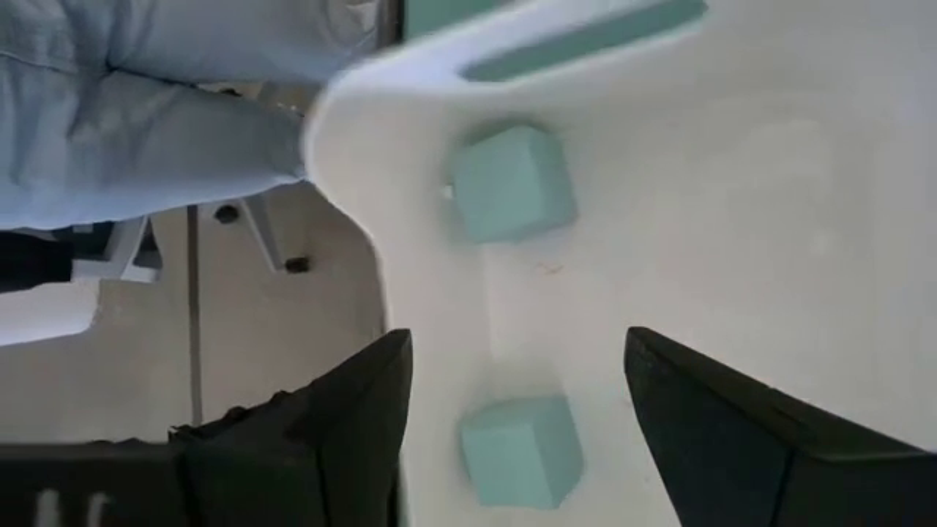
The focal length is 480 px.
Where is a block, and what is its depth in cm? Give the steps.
Pixel: (521, 451)
Edge pixels: (466, 466), (580, 447)
Size in the image = sqrt((580 - 466)**2 + (466 - 447)**2) = 116 px
True size ~ 4.3 cm
Distance = focal length * true size / size in the image = 480 * 4.3 / 116 = 17.8 cm
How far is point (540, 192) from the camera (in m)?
0.159
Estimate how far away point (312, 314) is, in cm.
137.7
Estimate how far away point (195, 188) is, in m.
0.565
